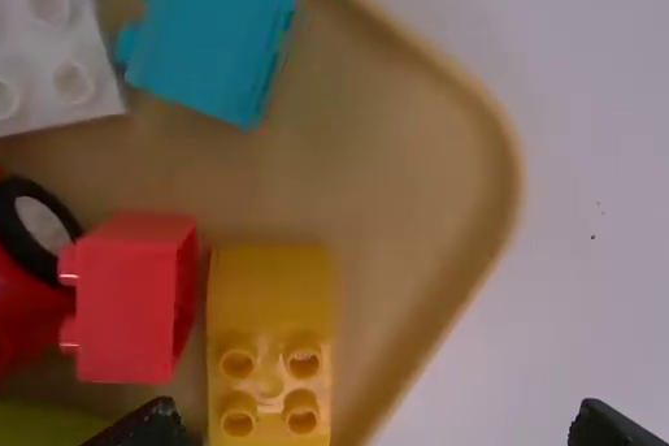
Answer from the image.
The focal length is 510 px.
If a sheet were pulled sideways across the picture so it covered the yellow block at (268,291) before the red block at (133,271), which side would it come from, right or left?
right
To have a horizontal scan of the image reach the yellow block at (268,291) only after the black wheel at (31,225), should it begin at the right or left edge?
left
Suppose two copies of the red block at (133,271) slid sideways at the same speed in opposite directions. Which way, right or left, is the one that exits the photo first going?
left
